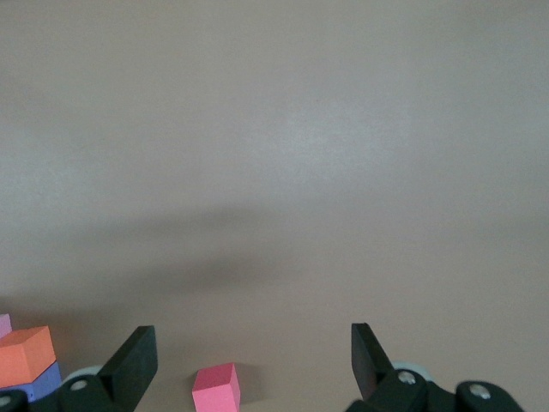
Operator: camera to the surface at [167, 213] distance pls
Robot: 53.2 cm.
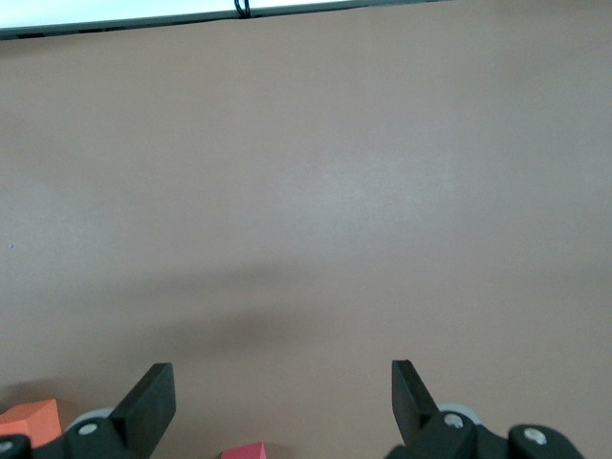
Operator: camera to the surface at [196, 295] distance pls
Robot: 54.6 cm.
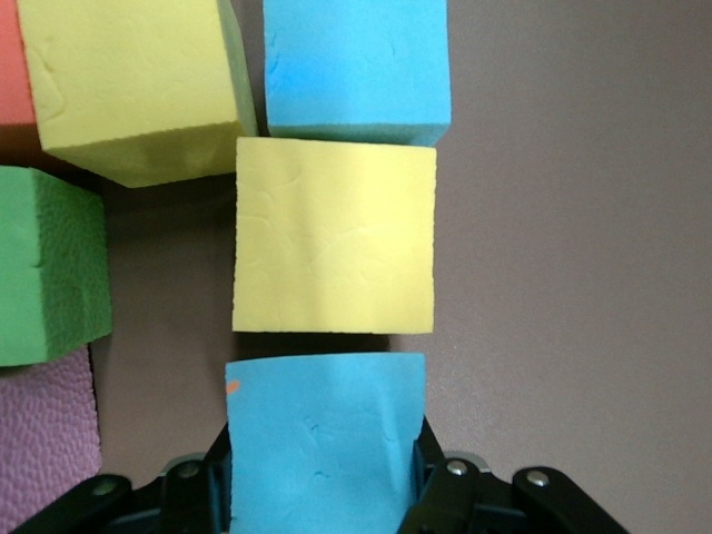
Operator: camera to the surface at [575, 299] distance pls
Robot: 20.4 cm.
